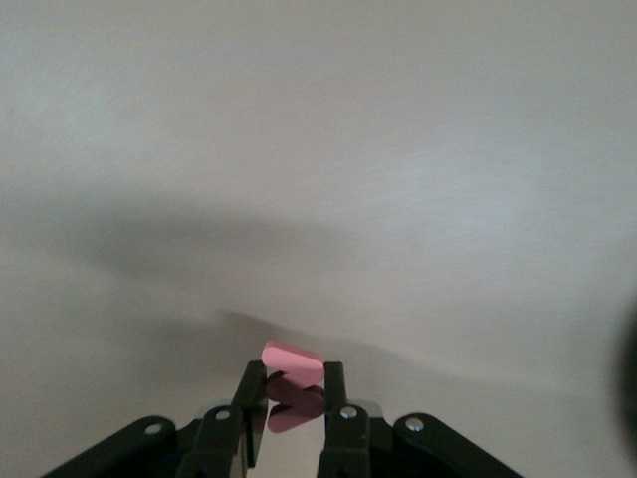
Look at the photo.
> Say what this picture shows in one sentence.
A black gripper holds a small pink zigzag-shaped piece in front of a plain pale grey surface.
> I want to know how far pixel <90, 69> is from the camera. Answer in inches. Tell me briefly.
7.9 inches.
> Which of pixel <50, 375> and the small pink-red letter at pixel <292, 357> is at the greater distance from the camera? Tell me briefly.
Pixel <50, 375> is deeper.
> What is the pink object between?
The two black gripper fingers.
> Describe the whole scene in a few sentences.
A black two-fingered gripper reaches in from the bottom of the view, holding a small pink piece with a zigzag shape. Behind it is a plain, pale grey surface with soft shadows and faint bright patches. A blurry dark shape shows at the right edge.
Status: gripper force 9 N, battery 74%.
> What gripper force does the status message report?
The reported gripper force is 9 N.
